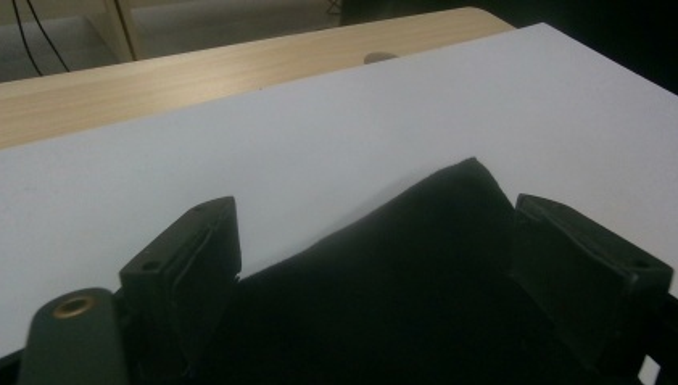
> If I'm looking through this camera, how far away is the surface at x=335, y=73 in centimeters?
The estimated depth of the surface at x=335, y=73 from the camera is 29.2cm.
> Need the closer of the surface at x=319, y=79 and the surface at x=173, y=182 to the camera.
Of the surface at x=319, y=79 and the surface at x=173, y=182, the one in front from the camera's view is the surface at x=173, y=182.
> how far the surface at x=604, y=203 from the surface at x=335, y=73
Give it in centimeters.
As the crow flies, the surface at x=604, y=203 to the surface at x=335, y=73 is 22.1cm.
